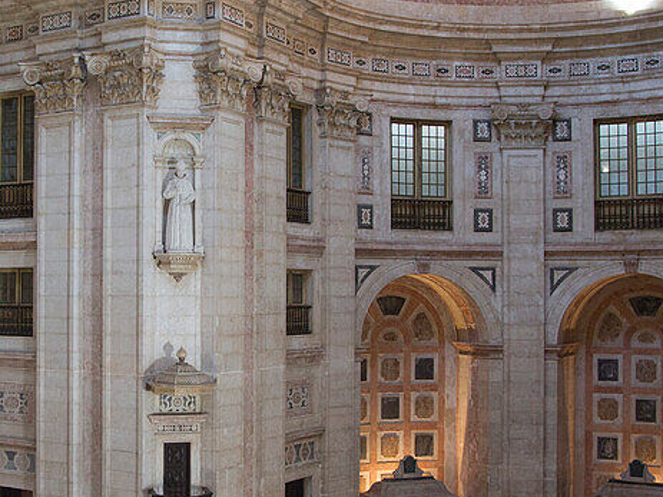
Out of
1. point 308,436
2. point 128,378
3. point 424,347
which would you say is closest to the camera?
point 128,378

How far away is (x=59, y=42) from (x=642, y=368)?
17071mm

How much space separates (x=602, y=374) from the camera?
27.3 metres

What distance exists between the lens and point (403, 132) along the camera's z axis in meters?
25.4

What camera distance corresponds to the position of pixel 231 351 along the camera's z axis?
19.3 meters

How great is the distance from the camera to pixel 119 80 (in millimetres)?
18930

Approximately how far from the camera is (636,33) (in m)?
24.9

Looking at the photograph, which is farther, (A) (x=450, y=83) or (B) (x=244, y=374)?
(A) (x=450, y=83)

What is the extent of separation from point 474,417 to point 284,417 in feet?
22.1

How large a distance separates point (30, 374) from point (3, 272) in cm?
238

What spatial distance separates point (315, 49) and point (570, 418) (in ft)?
38.4

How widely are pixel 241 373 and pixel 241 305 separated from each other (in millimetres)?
1342

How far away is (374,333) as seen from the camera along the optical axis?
26871 millimetres

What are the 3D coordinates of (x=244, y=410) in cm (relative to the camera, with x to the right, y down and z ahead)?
(-176, 323, 1960)

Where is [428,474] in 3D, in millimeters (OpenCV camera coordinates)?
(2504, 5950, 26364)

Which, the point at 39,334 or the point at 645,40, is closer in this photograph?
the point at 39,334

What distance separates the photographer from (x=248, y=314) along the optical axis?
19.9 metres

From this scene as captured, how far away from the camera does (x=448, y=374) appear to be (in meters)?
27.0

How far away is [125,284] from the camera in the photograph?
61.6ft

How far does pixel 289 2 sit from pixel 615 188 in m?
10.1

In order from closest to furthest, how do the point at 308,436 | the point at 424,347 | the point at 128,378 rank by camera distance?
1. the point at 128,378
2. the point at 308,436
3. the point at 424,347

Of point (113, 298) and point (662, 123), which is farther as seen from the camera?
point (662, 123)

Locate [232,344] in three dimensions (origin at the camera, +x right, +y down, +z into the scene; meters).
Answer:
(-1.96, 1.89, 19.35)
